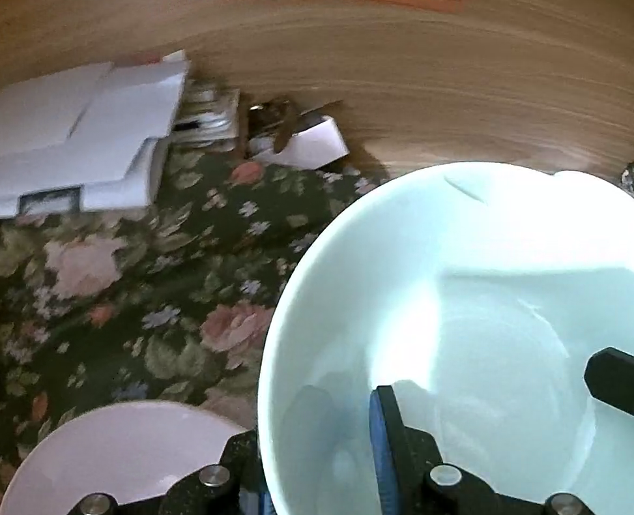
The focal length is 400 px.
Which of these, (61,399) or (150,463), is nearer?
(150,463)

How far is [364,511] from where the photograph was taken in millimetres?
100

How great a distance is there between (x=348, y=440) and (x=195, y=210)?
0.189 metres

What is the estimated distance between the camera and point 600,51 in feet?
1.040

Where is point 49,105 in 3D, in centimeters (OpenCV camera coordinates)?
(-19.3, -11.5, 22.6)

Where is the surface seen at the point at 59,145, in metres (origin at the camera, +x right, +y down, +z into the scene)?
(-0.155, -0.071, 0.198)

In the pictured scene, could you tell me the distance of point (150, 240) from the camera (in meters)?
0.253

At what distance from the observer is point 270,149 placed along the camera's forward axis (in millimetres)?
292

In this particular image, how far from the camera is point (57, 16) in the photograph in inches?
9.80

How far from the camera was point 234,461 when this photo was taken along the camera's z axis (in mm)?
80

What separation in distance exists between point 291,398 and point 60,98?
276mm

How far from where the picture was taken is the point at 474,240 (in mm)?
132

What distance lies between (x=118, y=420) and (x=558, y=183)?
0.216 m

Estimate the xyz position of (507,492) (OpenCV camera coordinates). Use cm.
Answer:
(6.6, 7.9, 10.8)

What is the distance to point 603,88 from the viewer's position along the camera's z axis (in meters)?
0.349

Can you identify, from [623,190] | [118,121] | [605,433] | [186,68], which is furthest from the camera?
[623,190]

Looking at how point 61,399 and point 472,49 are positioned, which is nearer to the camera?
point 61,399

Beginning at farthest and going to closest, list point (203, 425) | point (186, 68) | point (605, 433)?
point (186, 68) > point (203, 425) > point (605, 433)

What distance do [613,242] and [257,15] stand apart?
0.310 m

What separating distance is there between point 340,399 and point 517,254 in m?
0.082

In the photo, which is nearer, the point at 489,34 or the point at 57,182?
the point at 57,182

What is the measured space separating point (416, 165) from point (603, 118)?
0.257 meters

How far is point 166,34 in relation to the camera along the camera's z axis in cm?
29.0
